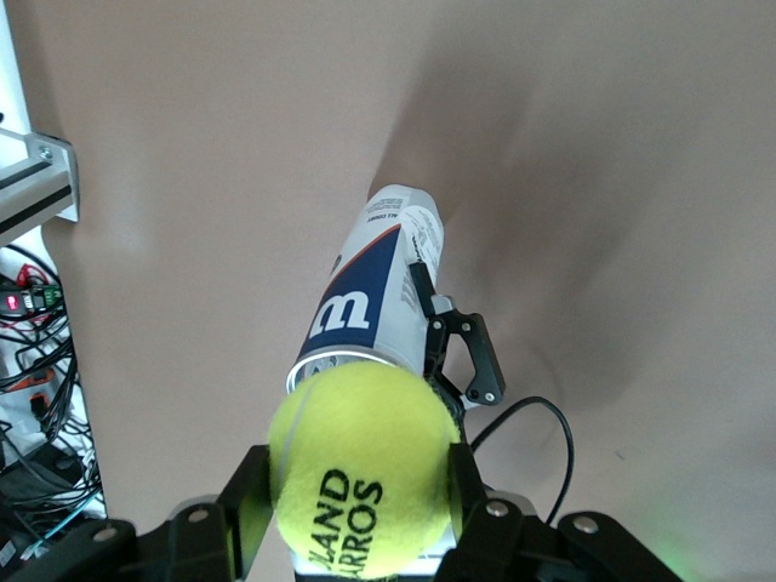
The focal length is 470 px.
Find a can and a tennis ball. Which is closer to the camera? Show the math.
Can: pixel (370, 318), depth ≈ 24.0 cm
Tennis ball: pixel (361, 435), depth ≈ 13.6 cm
Comparison: 13.6 < 24.0
Closer to the camera: tennis ball
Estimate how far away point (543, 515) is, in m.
0.644
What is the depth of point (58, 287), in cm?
53.8
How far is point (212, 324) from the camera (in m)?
0.530
